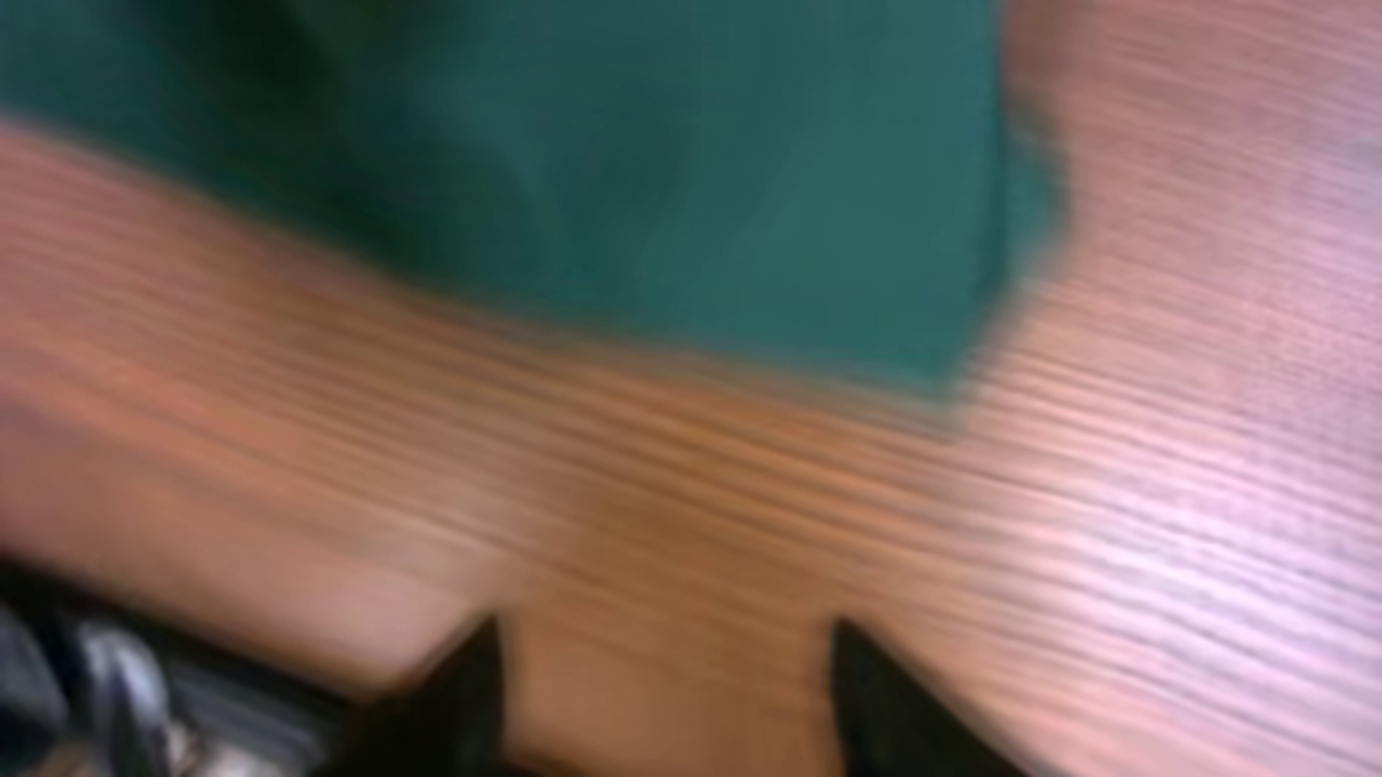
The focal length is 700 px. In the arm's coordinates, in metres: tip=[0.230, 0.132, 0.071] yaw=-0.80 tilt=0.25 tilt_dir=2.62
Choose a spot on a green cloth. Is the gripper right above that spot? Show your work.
Green cloth: at (726, 175)
Spot straight below the gripper: (771, 369)
Offset right in the image ≈ -0.012 m
Offset up in the image ≈ 0.045 m
Image right, in the arm's axes = (cos(yaw), sin(yaw)) = (cos(-0.80), sin(-0.80)) = (0.697, -0.717)
Image up, in the arm's axes = (-sin(yaw), cos(yaw)) = (0.717, 0.697)
Move = offset right * image right + offset up * image up = -0.012 * (0.697, -0.717) + 0.045 * (0.717, 0.697) = (0.024, 0.040) m
New position = tip + move = (0.230, 0.132) + (0.024, 0.040) = (0.254, 0.172) m
Length of the move = sqrt(0.024^2 + 0.040^2) = 0.047 m
Lined up (within 0.02 m)? 0.047 >= 0.02, so no
